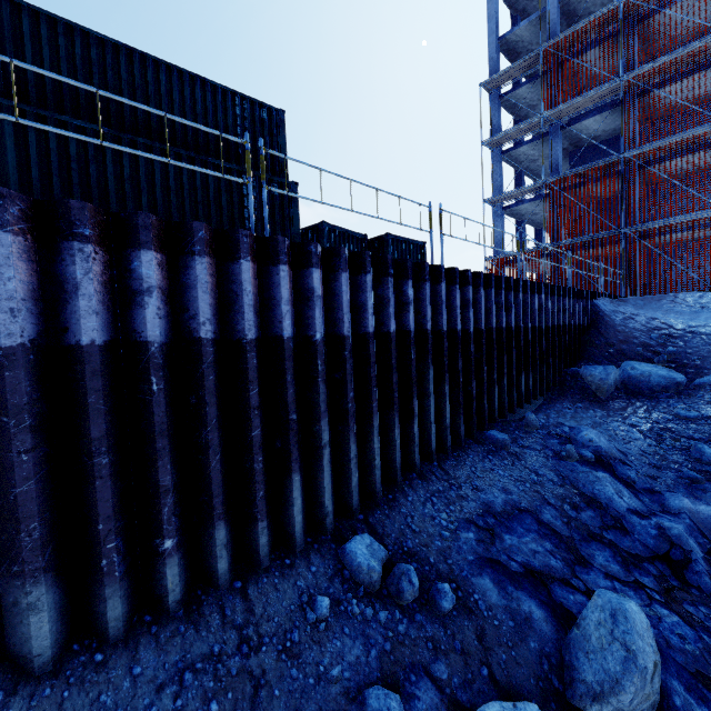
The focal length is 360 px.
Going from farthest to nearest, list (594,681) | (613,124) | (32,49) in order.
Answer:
(613,124) → (32,49) → (594,681)

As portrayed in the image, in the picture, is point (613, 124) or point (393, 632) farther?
point (613, 124)

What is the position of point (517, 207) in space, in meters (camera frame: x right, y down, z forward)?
(11.76, -10.79, 25.86)

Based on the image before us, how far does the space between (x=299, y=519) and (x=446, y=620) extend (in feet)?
7.04

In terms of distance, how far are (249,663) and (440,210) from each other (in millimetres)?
7740

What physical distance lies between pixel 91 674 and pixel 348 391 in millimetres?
3735

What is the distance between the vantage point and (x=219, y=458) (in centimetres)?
389

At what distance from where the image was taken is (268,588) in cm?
409

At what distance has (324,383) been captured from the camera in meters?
4.87

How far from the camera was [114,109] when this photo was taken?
753 centimetres

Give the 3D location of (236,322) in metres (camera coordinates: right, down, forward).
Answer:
(-1.37, -0.38, 4.09)

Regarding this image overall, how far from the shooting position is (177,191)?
7078mm

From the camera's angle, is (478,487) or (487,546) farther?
(478,487)

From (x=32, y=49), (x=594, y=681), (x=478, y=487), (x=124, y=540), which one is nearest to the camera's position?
(x=124, y=540)

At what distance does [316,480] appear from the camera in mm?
4875

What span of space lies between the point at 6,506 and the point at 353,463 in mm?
3682

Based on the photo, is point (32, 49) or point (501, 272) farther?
point (501, 272)

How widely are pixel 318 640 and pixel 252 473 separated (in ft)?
6.21

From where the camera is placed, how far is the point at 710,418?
8.41 metres

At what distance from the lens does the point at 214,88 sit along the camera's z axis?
8.88 metres

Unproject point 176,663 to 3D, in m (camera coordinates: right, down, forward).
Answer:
(-1.66, 2.86, 3.29)

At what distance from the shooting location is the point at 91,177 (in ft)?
20.2

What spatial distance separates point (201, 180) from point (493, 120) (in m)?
26.8
